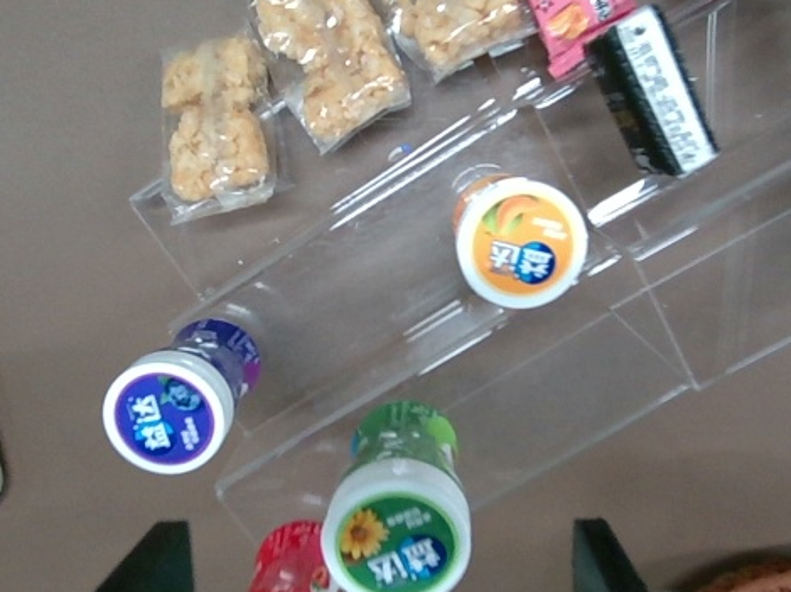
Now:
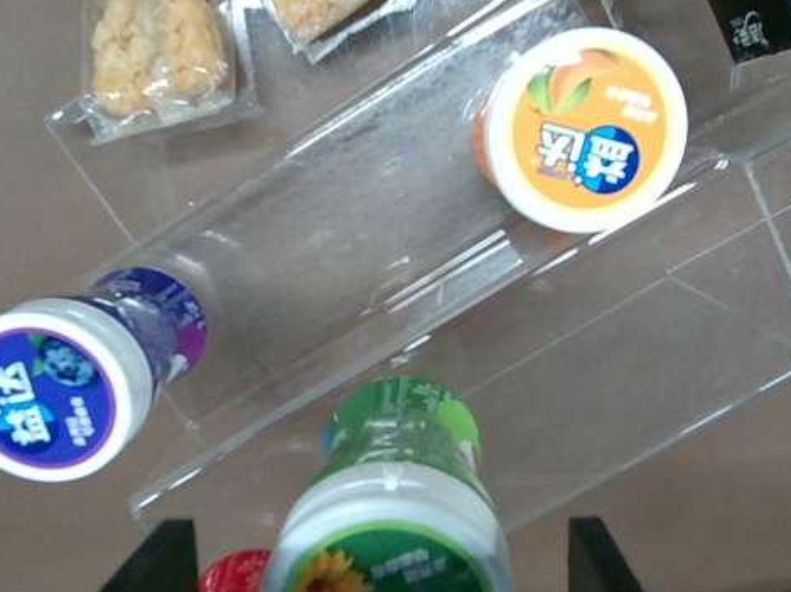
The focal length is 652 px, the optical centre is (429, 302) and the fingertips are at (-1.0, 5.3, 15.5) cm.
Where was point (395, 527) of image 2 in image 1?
[401, 496]
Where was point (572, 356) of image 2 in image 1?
[520, 383]
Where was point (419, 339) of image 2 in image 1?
[415, 373]
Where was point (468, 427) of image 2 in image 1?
[448, 435]
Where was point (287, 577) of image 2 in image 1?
[339, 525]
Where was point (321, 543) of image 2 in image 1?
[358, 506]
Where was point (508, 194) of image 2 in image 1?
[471, 284]
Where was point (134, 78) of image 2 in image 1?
[202, 175]
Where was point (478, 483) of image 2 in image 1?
[452, 471]
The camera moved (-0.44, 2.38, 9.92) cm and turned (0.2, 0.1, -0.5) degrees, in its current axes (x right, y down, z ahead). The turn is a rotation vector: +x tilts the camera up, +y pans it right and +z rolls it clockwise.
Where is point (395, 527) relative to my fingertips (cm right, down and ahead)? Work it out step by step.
Same point in image 1: (401, 496)
Lens distortion: small
With the camera's turn undone = (401, 496) rotated by (-0.2, -0.1, 0.5) degrees = (398, 498)
Disparity in y = 498 − 527 = -29 px
Pixels from centre = 498 − 302 = 196 px
Depth = (focal length × move down − pixels from centre × move ahead) ÷ disparity = (652 × 2.38 − 196 × 9.92) ÷ (-29) = (1551.76 − 1944.32) ÷ (-29) = -392.56 ÷ (-29) = 13.5 cm
Right of the camera = (x − centre x) × depth ÷ focal length = (395 − 429) × 13.5 ÷ 652 = -0.7 cm
Down from the camera = (y − centre y) × depth ÷ focal length = (527 − 302) × 13.5 ÷ 652 = 4.7 cm
From the fingertips = (right, down, depth) − fingertips = (-0.7, 4.7, 13.5) − (-1.0, 5.3, 15.5) = (0.3, -0.6, -2.0) cm
If I closed now, would that point be between the fingertips? yes
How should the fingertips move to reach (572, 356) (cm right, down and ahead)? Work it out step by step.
Same point in image 1: (520, 383)
Lens distortion: small
With the camera's turn undone = (520, 383) rotated by (-0.2, -0.1, 0.5) degrees = (518, 386)
Disparity in x = 518 − 572 = -54 px
Pixels from centre = 518 − 429 = 89 px
Depth = (focal length × move right − pixels from centre × move ahead) ÷ disparity = (652 × (-0.44) − 89 × 9.92) ÷ (-54) = (-286.88 − 882.88) ÷ (-54) = -1169.76 ÷ (-54) = 21.7 cm
Right of the camera = (x − centre x) × depth ÷ focal length = (572 − 429) × 21.7 ÷ 652 = 4.8 cm
Down from the camera = (y − centre y) × depth ÷ focal length = (356 − 302) × 21.7 ÷ 652 = 1.8 cm
From the fingertips = (right, down, depth) − fingertips = (4.8, 1.8, 21.7) − (-1.0, 5.3, 15.5) = (5.8, -3.5, 6.2) cm
If I closed now, would that point be between the fingertips? no
